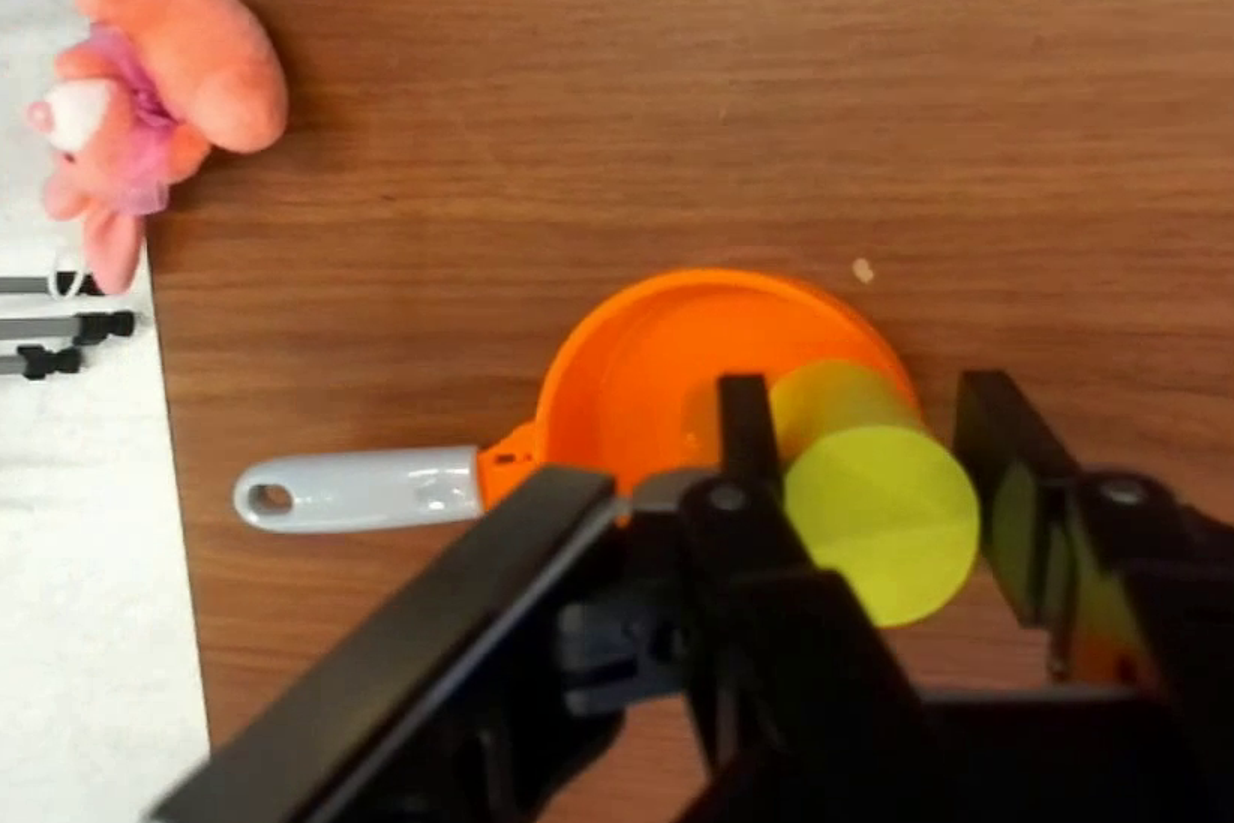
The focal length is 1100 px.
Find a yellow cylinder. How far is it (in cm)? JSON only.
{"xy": [883, 511], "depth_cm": 15.5}
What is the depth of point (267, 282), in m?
0.298
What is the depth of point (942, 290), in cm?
26.0
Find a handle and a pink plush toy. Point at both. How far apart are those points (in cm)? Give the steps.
Handle: pixel (384, 489), depth ≈ 26.9 cm
Pink plush toy: pixel (171, 92), depth ≈ 25.8 cm
Gap in the image plane ≈ 10.6 cm
Depth gap = 26.9 - 25.8 = 1.1 cm
Total distance = sqrt(gap in the image plane^2 + depth gap^2) = sqrt(10.6^2 + 1.1^2) = 10.7 cm
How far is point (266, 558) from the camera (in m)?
0.318
